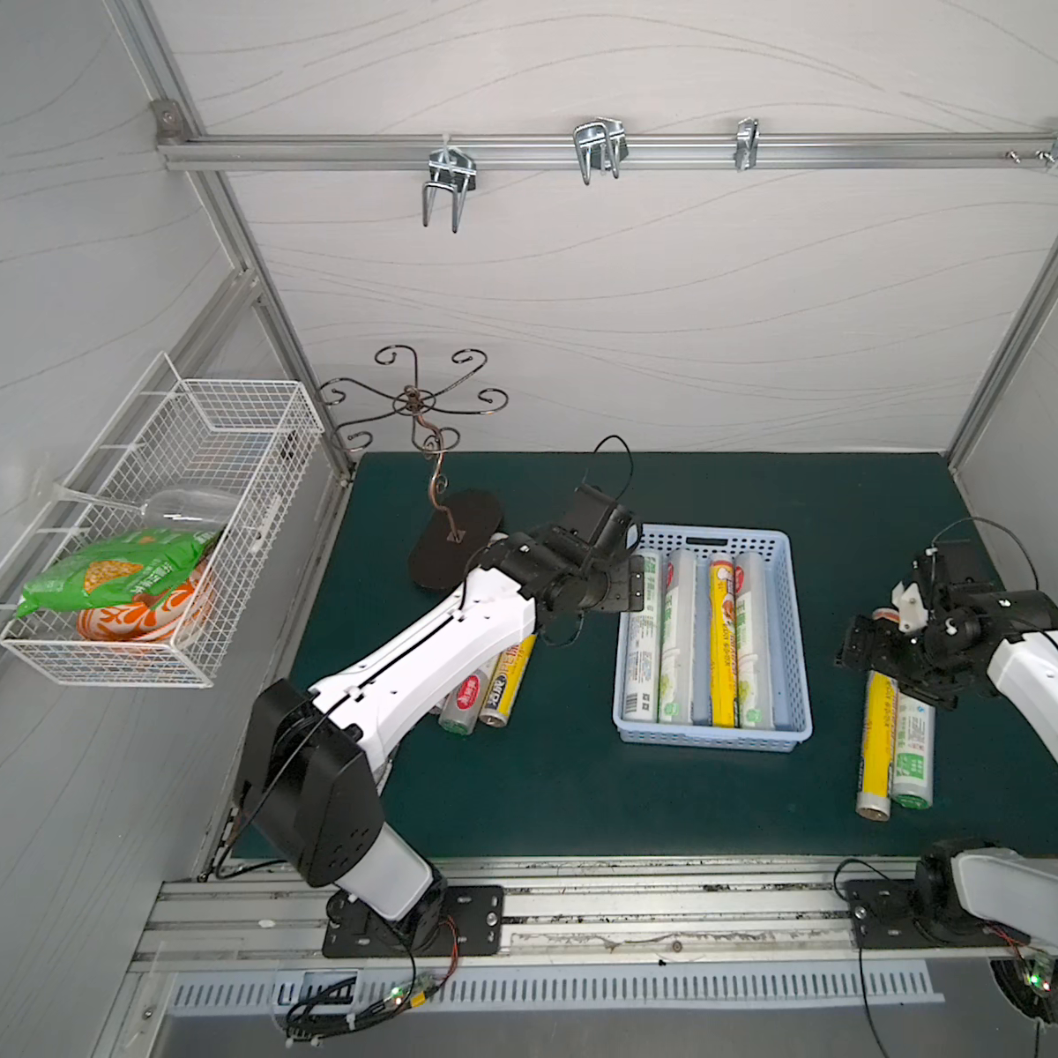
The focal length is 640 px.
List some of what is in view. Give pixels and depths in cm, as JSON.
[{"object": "green snack bag", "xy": [144, 569], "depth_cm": 55.4}, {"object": "brown metal hook stand", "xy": [448, 390], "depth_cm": 88.2}, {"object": "aluminium base rail", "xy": [547, 924], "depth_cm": 75.6}, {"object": "orange snack package", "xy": [153, 618], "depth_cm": 63.6}]
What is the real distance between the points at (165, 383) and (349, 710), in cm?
55.6
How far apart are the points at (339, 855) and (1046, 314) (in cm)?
116.5
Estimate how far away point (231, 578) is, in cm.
63.6
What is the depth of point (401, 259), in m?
0.953
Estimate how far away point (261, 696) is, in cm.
44.5
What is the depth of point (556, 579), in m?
0.568
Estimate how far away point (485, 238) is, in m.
0.939
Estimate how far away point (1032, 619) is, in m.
0.558
